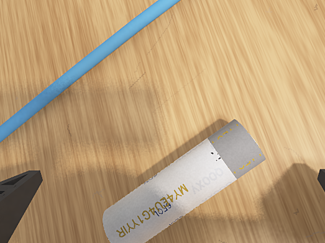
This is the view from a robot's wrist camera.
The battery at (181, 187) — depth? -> ~0.096 meters.
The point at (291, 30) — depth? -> ~0.113 meters.
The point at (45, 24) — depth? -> ~0.149 meters.
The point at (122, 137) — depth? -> ~0.127 meters.
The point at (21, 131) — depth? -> ~0.142 meters.
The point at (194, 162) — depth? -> ~0.097 meters.
